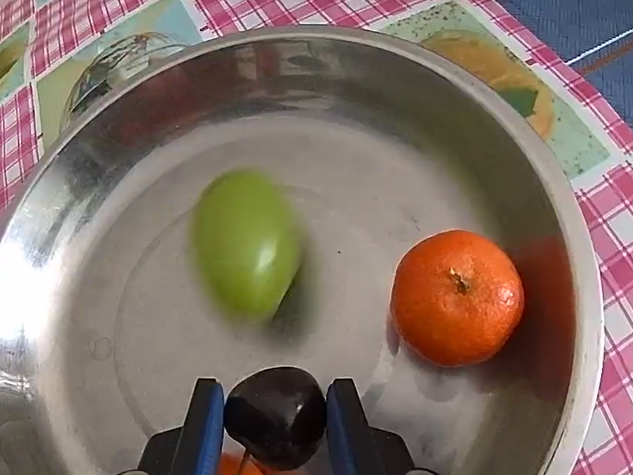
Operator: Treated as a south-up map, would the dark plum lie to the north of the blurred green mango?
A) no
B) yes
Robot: B
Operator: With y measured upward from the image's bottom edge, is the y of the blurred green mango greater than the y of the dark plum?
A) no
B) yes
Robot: B
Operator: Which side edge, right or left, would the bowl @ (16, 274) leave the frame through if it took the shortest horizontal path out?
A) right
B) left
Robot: B
